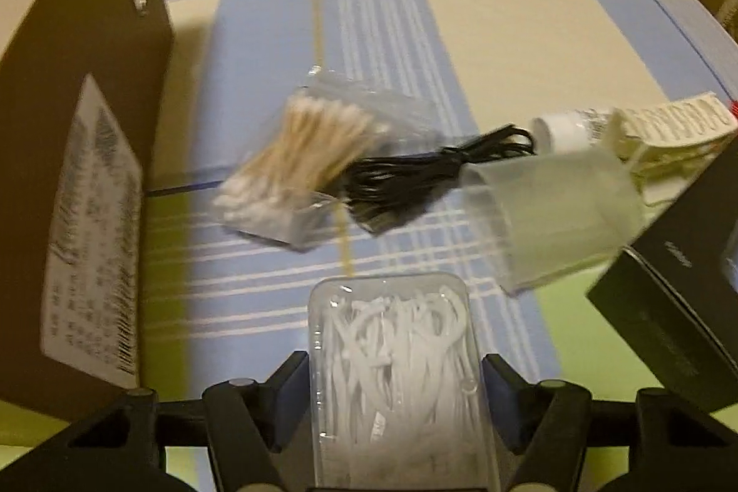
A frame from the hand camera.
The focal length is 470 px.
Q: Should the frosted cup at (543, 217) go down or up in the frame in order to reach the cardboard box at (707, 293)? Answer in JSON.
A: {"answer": "down"}
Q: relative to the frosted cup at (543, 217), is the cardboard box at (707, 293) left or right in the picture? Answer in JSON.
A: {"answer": "right"}
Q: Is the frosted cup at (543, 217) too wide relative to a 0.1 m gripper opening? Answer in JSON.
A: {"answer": false}
